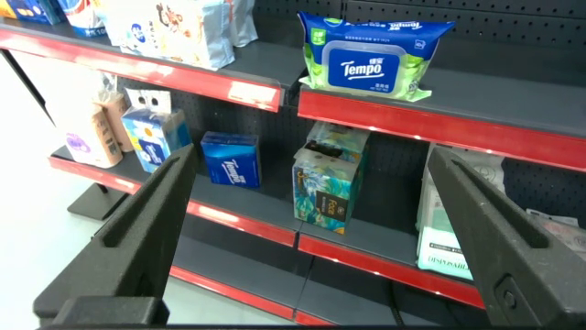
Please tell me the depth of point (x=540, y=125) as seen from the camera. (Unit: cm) About 37.6 cm
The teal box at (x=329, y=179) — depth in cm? About 62.4 cm
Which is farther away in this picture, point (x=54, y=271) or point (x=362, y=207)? Point (x=54, y=271)
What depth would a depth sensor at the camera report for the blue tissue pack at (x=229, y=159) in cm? About 79.4 cm
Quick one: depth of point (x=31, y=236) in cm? About 168.4 cm
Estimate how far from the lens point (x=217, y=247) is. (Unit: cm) About 115.6 cm
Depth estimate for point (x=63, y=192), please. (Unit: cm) About 191.2 cm
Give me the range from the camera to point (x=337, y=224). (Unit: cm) About 71.1 cm
